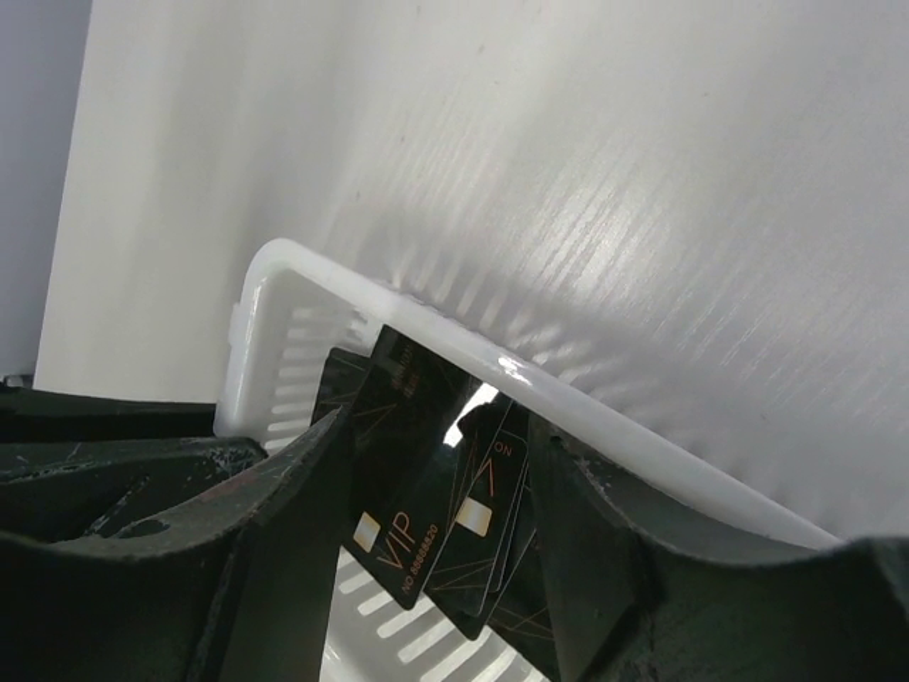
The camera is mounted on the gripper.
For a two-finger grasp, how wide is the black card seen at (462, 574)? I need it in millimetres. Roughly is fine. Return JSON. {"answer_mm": 14}
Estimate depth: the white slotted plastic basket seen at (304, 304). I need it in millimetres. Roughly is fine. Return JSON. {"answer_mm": 185}
